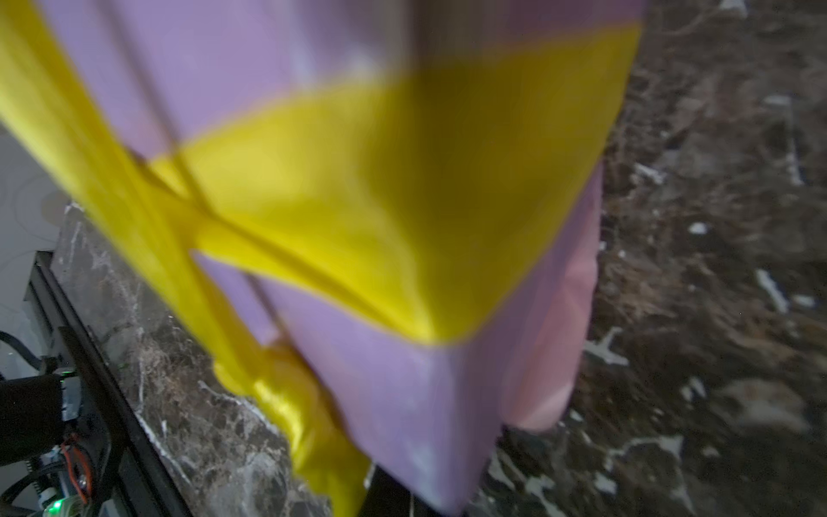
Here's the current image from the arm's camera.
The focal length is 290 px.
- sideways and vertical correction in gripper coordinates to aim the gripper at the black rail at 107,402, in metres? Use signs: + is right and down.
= (-0.260, 0.125)
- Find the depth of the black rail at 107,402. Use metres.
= 0.245
